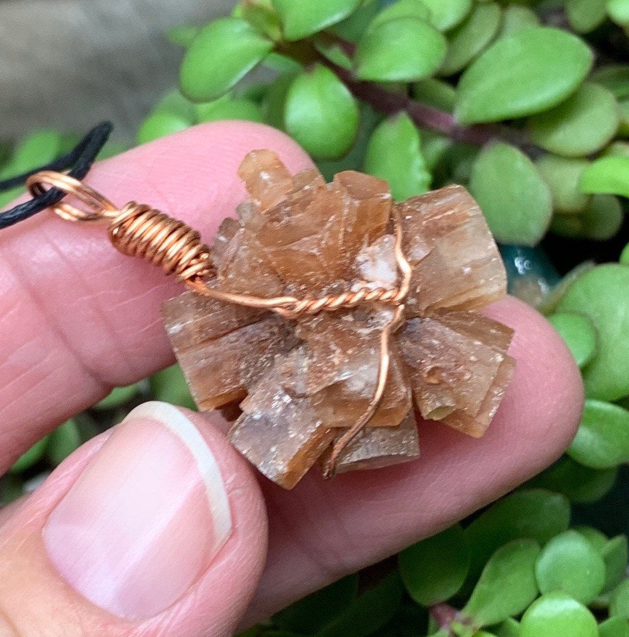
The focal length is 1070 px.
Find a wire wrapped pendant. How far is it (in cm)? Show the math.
Location: (326, 315)
Edge pixels: (29, 184), (510, 376)
Size in the image = √((510 − 29)² + (376 − 184)²) = 518 px
Real size ≈ 4.3 cm
Distance from the camera = focal length × real size ÷ size in the image = 1070 × 4.3 ÷ 518 = 8.9 cm
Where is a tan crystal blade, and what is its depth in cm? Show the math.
Location: (450, 253)
Edge pixels: (433, 191), (466, 309)
Size in the image = √((466 − 433)² + (309 − 191)²) = 123 px
Real size ≈ 1.0 cm
Distance from the camera = focal length × real size ÷ size in the image = 1070 × 1.0 ÷ 123 = 8.7 cm
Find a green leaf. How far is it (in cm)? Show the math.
Location: (522, 75)
Edge pixels: (457, 106), (586, 45)
Size in the image = √((586 − 457)² + (106 − 45)²) = 143 px
Real size ≈ 1.3 cm
Distance from the camera = focal length × real size ÷ size in the image = 1070 × 1.3 ÷ 143 = 9.7 cm
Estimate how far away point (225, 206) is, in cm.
10.3
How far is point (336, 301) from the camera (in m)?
0.086
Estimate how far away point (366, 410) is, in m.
0.084
